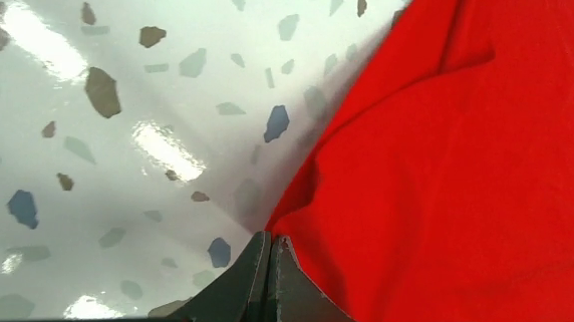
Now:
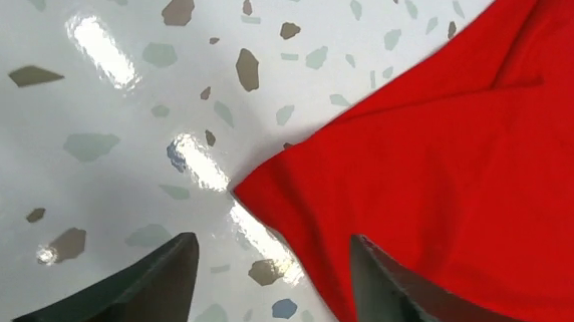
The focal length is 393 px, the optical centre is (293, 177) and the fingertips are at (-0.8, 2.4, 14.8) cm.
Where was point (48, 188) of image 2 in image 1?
out of view
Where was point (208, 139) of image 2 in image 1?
[63, 184]
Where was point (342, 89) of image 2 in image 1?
[232, 96]
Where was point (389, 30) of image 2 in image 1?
[284, 17]
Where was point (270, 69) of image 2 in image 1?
[133, 87]
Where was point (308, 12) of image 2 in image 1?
[173, 10]
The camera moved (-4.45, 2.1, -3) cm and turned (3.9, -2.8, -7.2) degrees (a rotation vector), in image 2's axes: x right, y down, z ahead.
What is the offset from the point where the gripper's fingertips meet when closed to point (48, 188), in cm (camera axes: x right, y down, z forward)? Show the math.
In image 1: out of view, so can't triangulate
Depth ≈ 16.2 cm
Right of the camera = (x − centre x) × depth / focal length = (48 − 293) × 16.2 / 393 = -10.1 cm
Down from the camera = (y − centre y) × depth / focal length = (188 − 177) × 16.2 / 393 = 0.5 cm
From the fingertips = (right, down, depth) − fingertips = (-10.1, 0.5, 16.2) − (-0.8, 2.4, 14.8) = (-9.3, -1.9, 1.4) cm
Between the fingers? no
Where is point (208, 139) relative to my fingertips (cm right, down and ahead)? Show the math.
In image 1: (63, 184)
Lens distortion: small
Without the rotation = (63, 184) rotated by (-3.9, 2.8, 7.2) degrees = (87, 183)
Shift in x = 87 − 208 = -121 px
Pixels from centre = 87 − 293 = -206 px
Depth = (focal length × move right − pixels from centre × move ahead) / shift = (393 × (-4.45) − (-206) × (-3)) / (-121) = (-1748.85 − 618) / (-121) = -2366.85 / (-121) = 19.6 cm
Right of the camera = (x − centre x) × depth / focal length = (208 − 293) × 19.6 / 393 = -4.2 cm
Down from the camera = (y − centre y) × depth / focal length = (139 − 177) × 19.6 / 393 = -1.9 cm
From the fingertips = (right, down, depth) − fingertips = (-4.2, -1.9, 19.6) − (-0.8, 2.4, 14.8) = (-3.4, -4.3, 4.8) cm
Between the fingers? no
